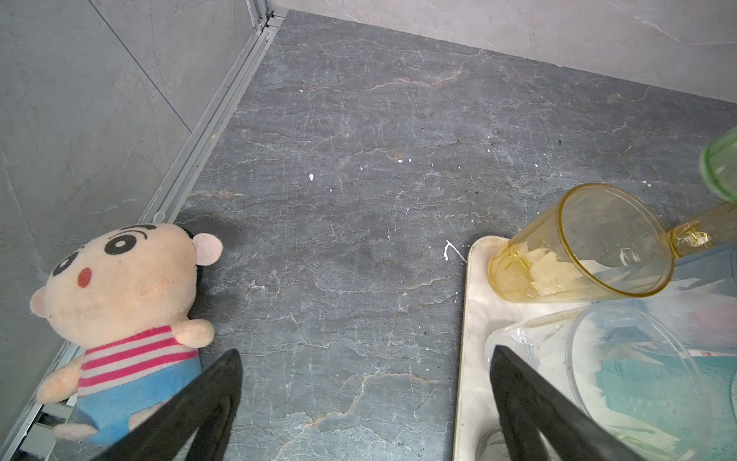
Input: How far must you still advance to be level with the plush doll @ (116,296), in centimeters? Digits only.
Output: 9.8
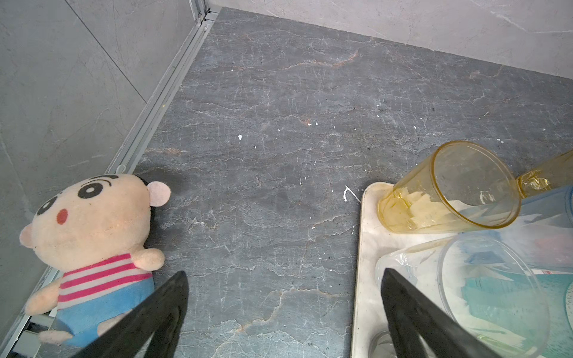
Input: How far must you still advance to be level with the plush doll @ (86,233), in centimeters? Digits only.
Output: 9.5
